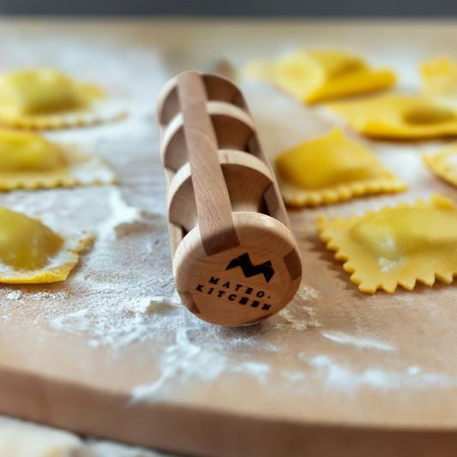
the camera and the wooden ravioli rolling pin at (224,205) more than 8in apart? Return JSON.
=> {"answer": true}
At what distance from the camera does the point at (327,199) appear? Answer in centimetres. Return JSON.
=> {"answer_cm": 50.5}
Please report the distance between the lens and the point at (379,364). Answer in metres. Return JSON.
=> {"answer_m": 0.359}
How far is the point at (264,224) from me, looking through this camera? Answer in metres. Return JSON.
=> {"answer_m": 0.344}
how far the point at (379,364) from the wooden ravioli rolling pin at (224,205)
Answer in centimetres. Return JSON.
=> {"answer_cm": 10.8}
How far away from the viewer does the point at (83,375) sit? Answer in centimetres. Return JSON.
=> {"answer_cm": 34.8}
